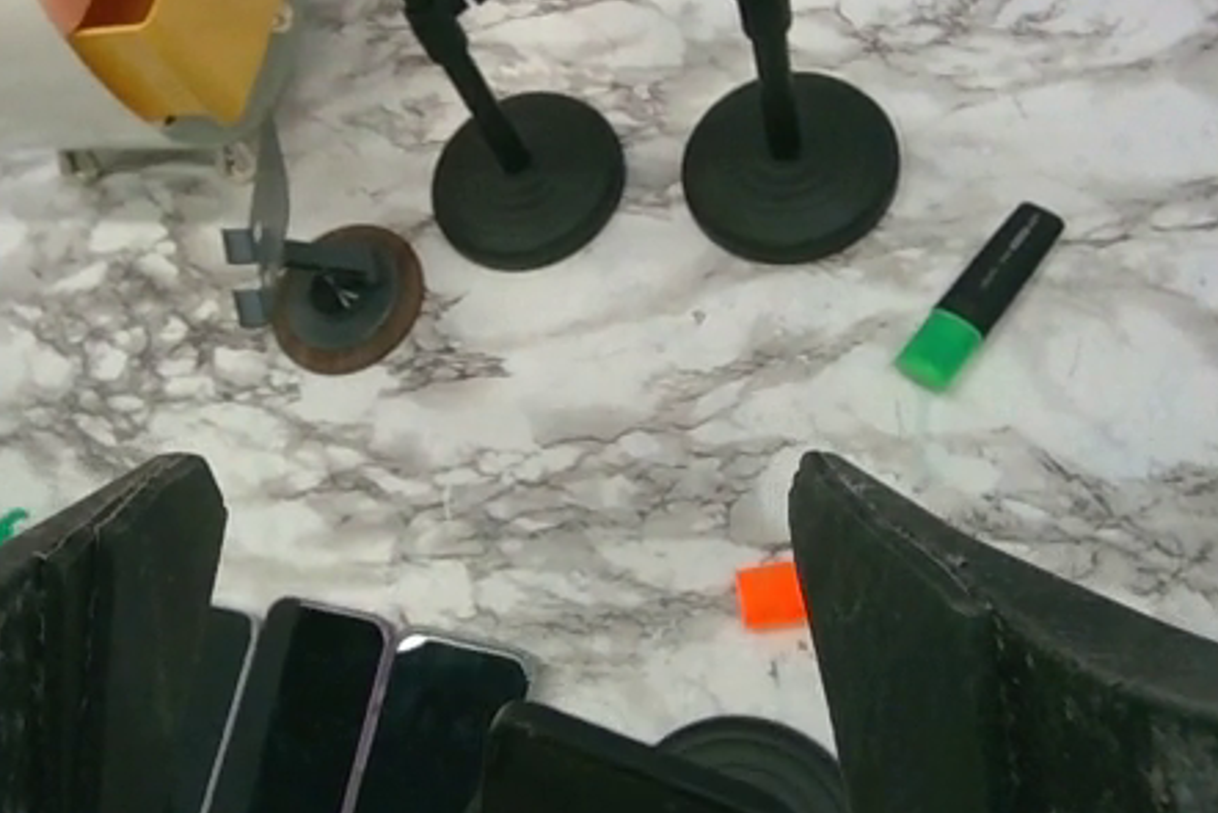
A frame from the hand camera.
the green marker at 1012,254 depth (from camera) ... 507 millimeters
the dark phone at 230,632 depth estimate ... 546 millimeters
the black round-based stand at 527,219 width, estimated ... 110 millimeters
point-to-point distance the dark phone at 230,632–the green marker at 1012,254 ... 426 millimeters
